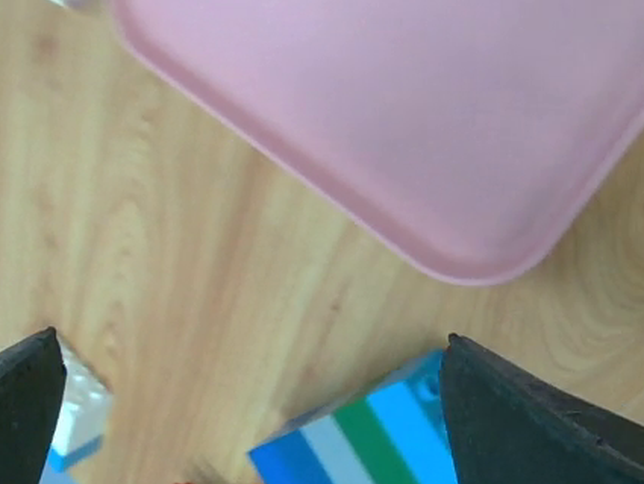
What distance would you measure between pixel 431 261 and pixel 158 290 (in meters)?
0.160

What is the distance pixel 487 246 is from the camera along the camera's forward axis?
23.5 cm

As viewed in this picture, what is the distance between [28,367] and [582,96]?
173 millimetres

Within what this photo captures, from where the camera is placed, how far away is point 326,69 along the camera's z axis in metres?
0.251

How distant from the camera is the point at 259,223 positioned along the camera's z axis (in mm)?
291

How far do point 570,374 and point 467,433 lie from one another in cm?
11.4

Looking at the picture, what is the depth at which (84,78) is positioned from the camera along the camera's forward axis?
331 millimetres

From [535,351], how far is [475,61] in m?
0.101

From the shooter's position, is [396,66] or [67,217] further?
[67,217]

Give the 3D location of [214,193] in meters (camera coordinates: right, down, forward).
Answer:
(-0.050, -0.022, 0.302)

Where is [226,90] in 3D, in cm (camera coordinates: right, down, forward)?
(-4.2, -6.5, 28.2)

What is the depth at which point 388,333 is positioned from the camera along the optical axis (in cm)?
26.8

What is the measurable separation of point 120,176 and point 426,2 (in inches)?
7.23

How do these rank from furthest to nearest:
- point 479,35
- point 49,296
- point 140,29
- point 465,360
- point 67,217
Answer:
point 49,296 > point 67,217 > point 140,29 > point 479,35 > point 465,360

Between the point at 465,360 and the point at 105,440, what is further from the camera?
the point at 105,440

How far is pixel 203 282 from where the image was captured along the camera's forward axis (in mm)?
321

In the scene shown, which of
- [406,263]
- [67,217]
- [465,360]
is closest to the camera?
[465,360]

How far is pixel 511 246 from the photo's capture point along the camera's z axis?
230mm

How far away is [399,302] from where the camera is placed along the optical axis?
262mm

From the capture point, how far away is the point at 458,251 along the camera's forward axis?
242 millimetres

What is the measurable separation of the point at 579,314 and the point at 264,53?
0.153m

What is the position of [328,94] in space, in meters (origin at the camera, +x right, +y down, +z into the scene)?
(0.002, -0.056, 0.254)
